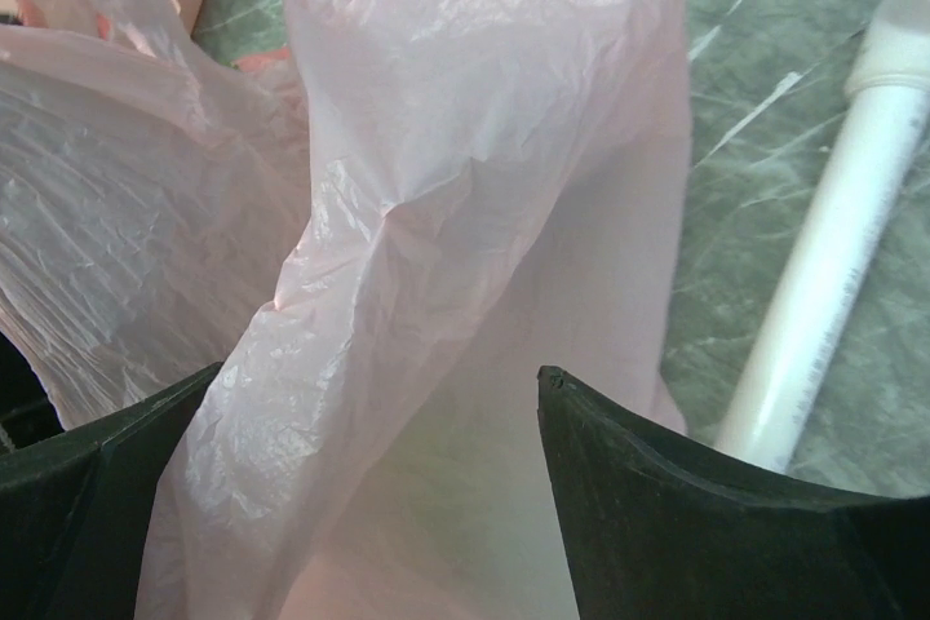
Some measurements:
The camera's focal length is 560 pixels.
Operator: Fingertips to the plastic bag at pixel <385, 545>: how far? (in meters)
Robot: About 0.138 meters.
